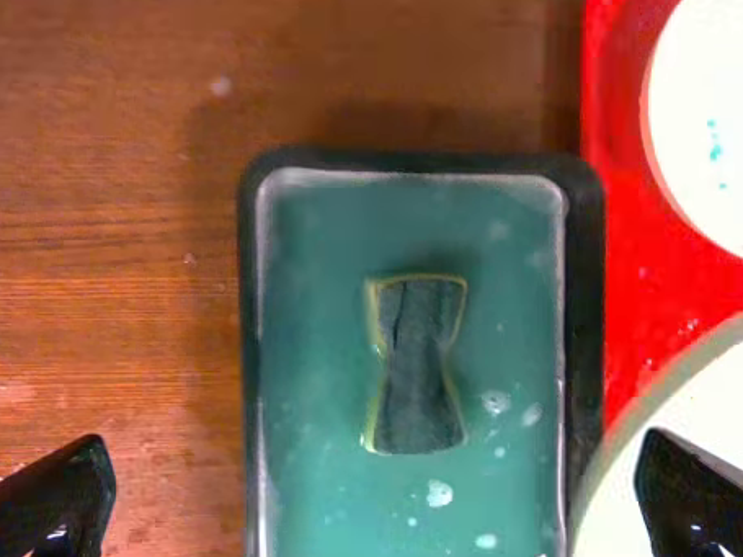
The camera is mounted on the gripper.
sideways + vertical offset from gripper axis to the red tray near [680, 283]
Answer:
right by 0.188 meters, then down by 0.078 meters
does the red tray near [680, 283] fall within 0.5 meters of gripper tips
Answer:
yep
